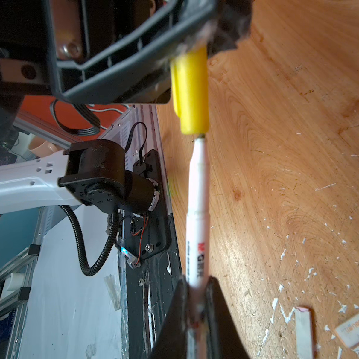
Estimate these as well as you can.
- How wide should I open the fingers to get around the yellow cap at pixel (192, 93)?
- 1.3 centimeters.
